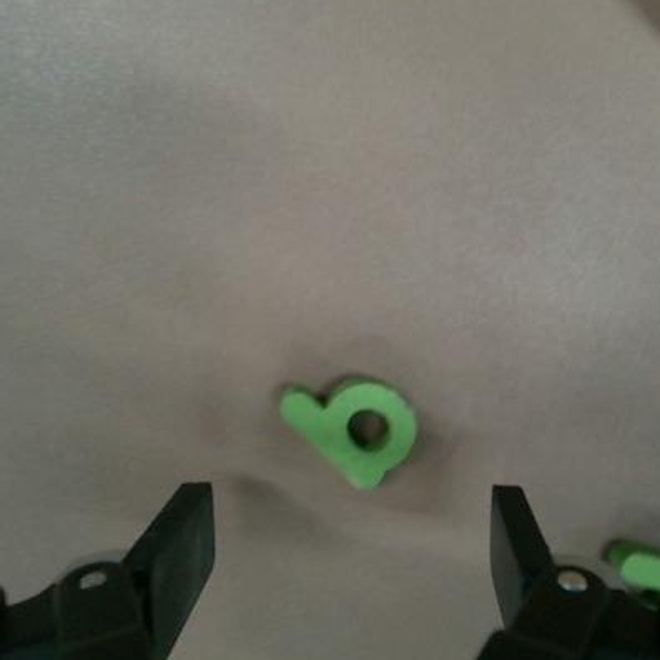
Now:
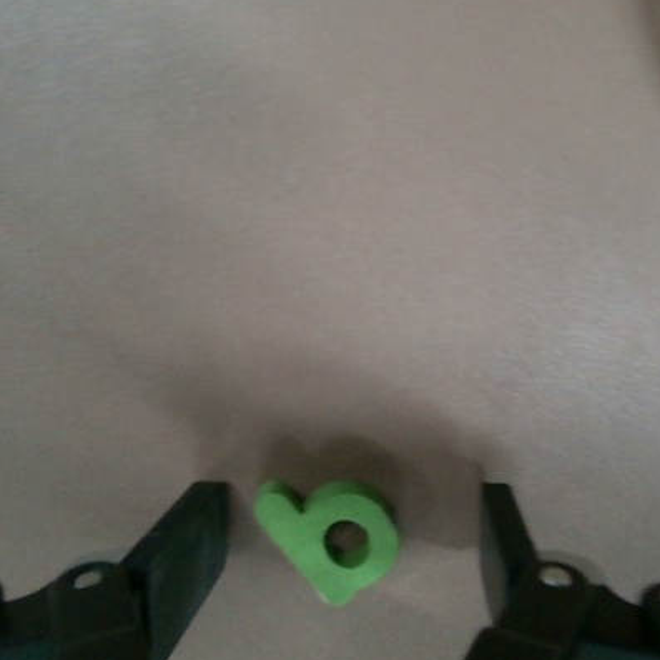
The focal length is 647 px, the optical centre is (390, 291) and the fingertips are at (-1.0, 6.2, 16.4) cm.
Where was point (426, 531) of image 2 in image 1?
[439, 421]
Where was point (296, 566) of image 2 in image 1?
[326, 456]
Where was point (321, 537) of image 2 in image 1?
[345, 427]
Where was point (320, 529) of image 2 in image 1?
[342, 420]
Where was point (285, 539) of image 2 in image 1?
[311, 434]
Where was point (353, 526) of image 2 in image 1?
[372, 413]
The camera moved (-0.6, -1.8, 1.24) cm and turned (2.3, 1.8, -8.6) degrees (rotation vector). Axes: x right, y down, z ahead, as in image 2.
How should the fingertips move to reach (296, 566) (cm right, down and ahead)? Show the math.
Match in image 1: (326, 456)
Lens distortion: small
Corrected for the turn = (326, 456) rotated by (-2.3, -1.8, 8.6) degrees = (278, 471)
Parallax in y = 471 - 566 = -95 px
Pixels from centre = 471 - 291 = 180 px
Depth = (focal length · move down - pixels from centre · move ahead) / parallax = (647 · (-1.8) - 180 · 1.24) / (-95) = (-1164.6 - 223.2) / (-95) = -1387.8 / (-95) = 14.6 cm
Right of the camera = (x - centre x) · depth / focal length = (296 - 390) · 14.6 / 647 = -2.1 cm
Down from the camera = (y - centre y) · depth / focal length = (566 - 291) · 14.6 / 647 = 6.2 cm
From the fingertips = (right, down, depth) - fingertips = (-2.1, 6.2, 14.6) - (-1.0, 6.2, 16.4) = (-1.1, 0.0, -1.8) cm
Would closing now pinch that exact spot? yes
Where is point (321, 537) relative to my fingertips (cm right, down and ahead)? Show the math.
Match in image 1: (345, 427)
Lens distortion: small
Corrected for the turn = (345, 427) rotated by (-2.3, -1.8, 8.6) degrees = (302, 445)
Parallax in y = 445 - 537 = -92 px
Pixels from centre = 445 - 291 = 154 px
Depth = (focal length · move down - pixels from centre · move ahead) / parallax = (647 · (-1.8) - 154 · 1.24) / (-92) = (-1164.6 - 190.96) / (-92) = -1355.56 / (-92) = 14.7 cm
Right of the camera = (x - centre x) · depth / focal length = (321 - 390) · 14.7 / 647 = -1.6 cm
Down from the camera = (y - centre y) · depth / focal length = (537 - 291) · 14.7 / 647 = 5.6 cm
From the fingertips = (right, down, depth) - fingertips = (-1.6, 5.6, 14.7) - (-1.0, 6.2, 16.4) = (-0.6, -0.6, -1.7) cm
Would closing now pinch that exact spot? yes
